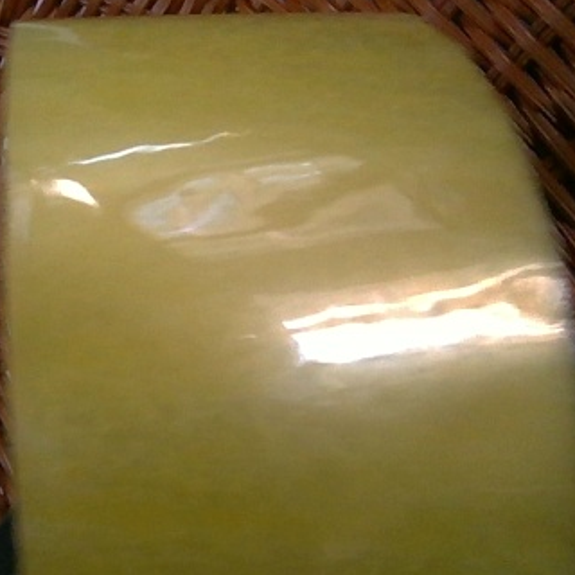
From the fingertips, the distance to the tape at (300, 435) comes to 3.9 cm.
